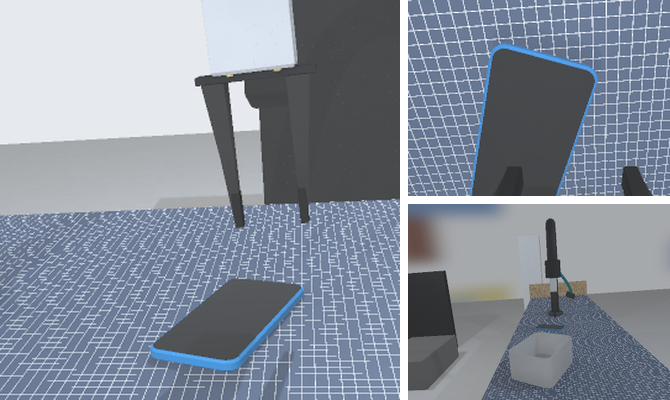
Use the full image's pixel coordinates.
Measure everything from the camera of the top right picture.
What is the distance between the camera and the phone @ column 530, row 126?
16.4 centimetres
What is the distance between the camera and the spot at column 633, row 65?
15.0 centimetres
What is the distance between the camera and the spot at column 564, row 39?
14.8 centimetres
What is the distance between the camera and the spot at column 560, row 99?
15.4 centimetres
